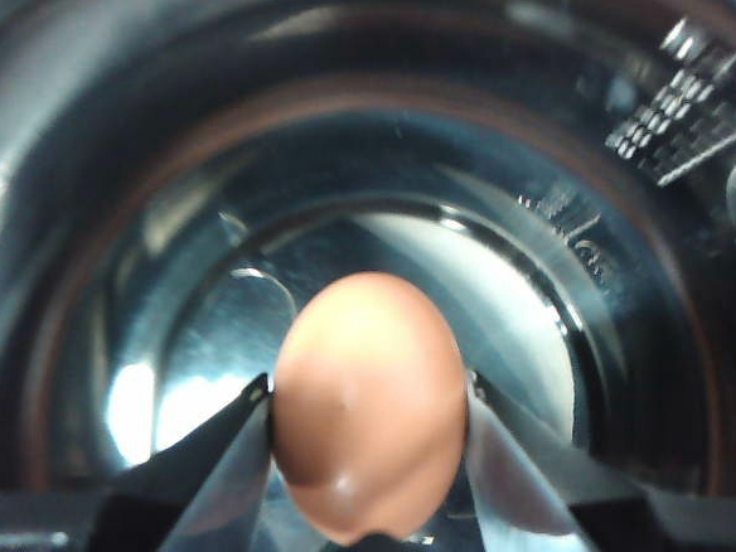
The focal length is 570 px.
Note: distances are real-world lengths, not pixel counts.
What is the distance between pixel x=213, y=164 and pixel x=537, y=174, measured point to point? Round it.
~4 inches

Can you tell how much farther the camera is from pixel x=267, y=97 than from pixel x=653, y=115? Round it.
~1 inch

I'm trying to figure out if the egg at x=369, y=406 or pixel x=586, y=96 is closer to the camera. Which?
the egg at x=369, y=406

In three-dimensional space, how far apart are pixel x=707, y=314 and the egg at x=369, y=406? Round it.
~4 inches

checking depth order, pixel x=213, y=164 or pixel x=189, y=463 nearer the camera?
pixel x=189, y=463

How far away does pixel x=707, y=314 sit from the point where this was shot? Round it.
~5 inches

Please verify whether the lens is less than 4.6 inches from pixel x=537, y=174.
no

